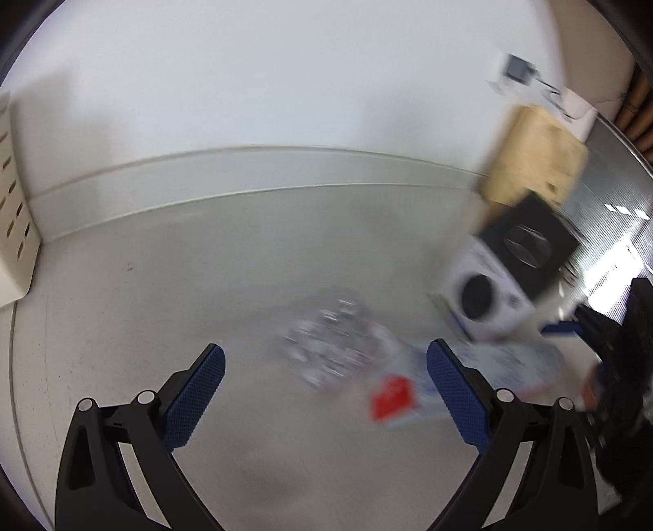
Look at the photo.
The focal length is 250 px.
How far away from the viewer does the low raised ledge seen at 253,171 sit in cm? Round it.

26 centimetres

How far away from the viewer does the spot at 388,230 sit in cm? Round it.

32 centimetres

How far away from the viewer does the spot at 353,178 sit in cm? Round it.

36 centimetres

How far away from the viewer does the spot at 192,284 sit in cm? Round it.

18 centimetres

How far away from the viewer does the spot at 530,309 sit in cm? Round it.

15 centimetres

How far away from the viewer does the spot at 490,112 sit in cm? Round it.

42 centimetres

